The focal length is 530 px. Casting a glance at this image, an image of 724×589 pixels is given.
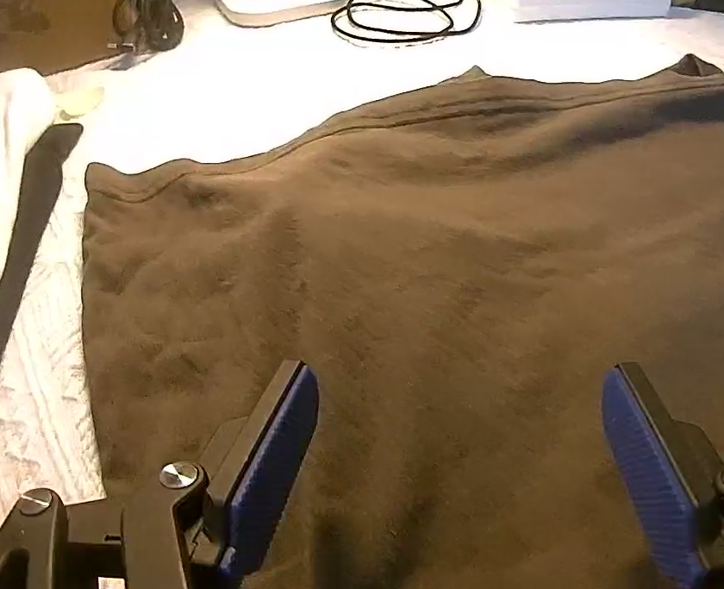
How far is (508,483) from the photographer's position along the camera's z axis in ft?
0.459

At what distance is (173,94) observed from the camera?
292 millimetres

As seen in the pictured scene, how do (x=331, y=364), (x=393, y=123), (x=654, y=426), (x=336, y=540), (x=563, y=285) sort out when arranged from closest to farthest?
(x=654, y=426) < (x=336, y=540) < (x=331, y=364) < (x=563, y=285) < (x=393, y=123)

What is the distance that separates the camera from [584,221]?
212 millimetres

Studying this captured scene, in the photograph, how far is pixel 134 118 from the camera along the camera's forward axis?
27.6cm

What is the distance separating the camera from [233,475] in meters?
0.081

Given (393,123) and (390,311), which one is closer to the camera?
(390,311)

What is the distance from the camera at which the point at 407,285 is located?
17.6 cm

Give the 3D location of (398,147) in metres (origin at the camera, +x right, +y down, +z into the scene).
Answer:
(0.015, -0.064, 0.225)

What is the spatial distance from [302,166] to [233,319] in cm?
6.8

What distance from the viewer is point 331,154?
213 millimetres

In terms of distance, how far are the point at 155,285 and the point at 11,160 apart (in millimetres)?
114

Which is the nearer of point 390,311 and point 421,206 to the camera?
point 390,311

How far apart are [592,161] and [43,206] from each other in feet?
0.895

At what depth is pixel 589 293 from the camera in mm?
186

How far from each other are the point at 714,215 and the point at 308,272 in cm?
19.3

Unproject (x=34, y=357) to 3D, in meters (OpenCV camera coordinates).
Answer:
(-0.128, 0.027, 0.178)

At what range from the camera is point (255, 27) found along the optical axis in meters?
0.354

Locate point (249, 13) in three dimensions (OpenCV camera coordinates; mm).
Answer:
(-91, -202, 348)

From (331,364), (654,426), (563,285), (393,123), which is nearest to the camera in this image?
(654,426)

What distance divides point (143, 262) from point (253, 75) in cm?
15.9

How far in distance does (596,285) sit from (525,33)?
0.256 meters

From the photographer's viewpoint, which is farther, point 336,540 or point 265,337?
point 265,337
